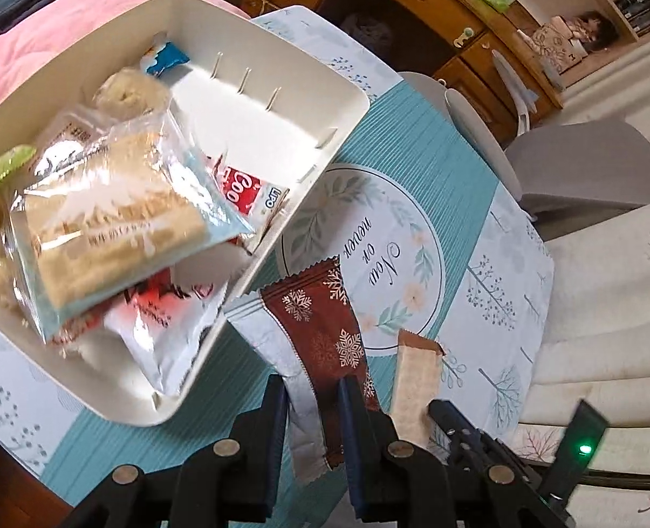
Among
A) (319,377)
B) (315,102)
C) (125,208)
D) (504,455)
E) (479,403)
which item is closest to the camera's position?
(319,377)

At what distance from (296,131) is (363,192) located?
0.319 ft

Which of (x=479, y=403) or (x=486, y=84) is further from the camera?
(x=486, y=84)

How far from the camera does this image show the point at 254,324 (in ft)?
0.38

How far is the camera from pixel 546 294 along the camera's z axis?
49.9 centimetres

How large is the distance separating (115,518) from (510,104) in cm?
125.3

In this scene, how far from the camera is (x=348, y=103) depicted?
0.29 meters

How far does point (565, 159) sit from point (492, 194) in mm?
366

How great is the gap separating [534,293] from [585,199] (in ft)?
0.76

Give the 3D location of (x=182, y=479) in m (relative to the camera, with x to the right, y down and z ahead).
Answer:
(-0.032, 0.047, 0.058)

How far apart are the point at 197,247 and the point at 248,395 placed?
0.13 m

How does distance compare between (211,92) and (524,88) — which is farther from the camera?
(524,88)

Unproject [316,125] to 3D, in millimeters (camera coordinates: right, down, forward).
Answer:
(-8, -145, 327)

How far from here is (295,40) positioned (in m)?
0.39

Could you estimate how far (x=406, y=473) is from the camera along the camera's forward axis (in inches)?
2.55

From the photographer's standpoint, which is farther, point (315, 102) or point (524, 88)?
point (524, 88)

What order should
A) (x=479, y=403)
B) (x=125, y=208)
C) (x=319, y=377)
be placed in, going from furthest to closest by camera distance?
(x=479, y=403) > (x=125, y=208) > (x=319, y=377)

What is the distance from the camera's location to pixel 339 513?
0.25 metres

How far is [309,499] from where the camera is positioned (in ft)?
0.79

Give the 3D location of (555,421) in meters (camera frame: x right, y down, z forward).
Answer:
(0.323, 0.203, 0.339)

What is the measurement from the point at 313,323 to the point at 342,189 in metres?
0.25

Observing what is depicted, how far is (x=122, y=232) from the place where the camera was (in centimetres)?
16.2

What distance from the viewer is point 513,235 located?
485mm
